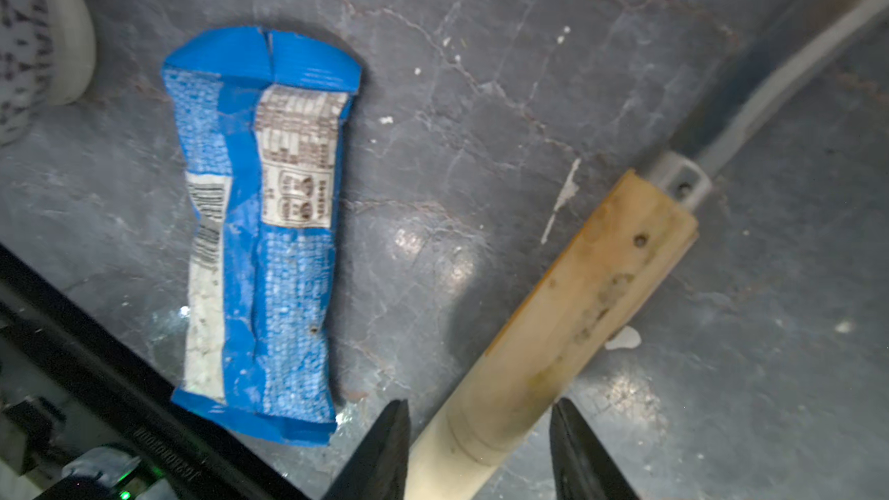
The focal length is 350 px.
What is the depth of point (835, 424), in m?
0.10
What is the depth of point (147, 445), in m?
0.15
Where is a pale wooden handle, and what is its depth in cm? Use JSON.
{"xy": [636, 235], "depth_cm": 8.2}
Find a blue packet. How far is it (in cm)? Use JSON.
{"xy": [263, 90], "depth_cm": 10.2}
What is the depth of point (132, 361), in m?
0.16
